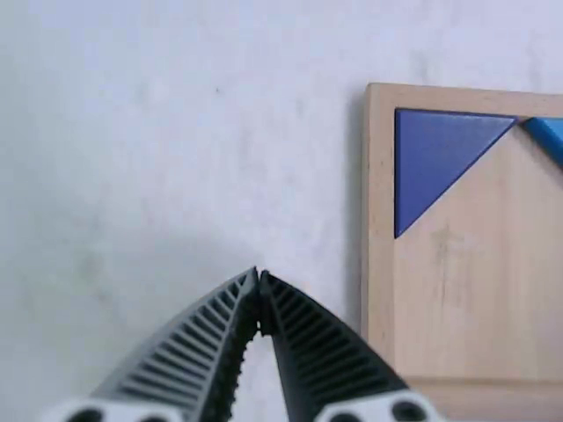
is the camera less than 10 centimeters away from the tray at pixel (457, 308)
True or false?
=> False.
Depth to pixel (110, 296), please. (Unit: centimetres)
=> 14.5 centimeters.
Distance of pixel (68, 220) from the lens, in centimetres?
=> 14.8 centimeters.
Distance from the tray at pixel (457, 308) to pixel (378, 117), in centimetres?
=> 7.7 centimeters.
Given 9 centimeters, is pixel (293, 255) nearer the camera than that? True or false?
=> False.
How far into the scene is pixel (360, 32), counting from the camera, in centimetres?
=> 16.1 centimeters.
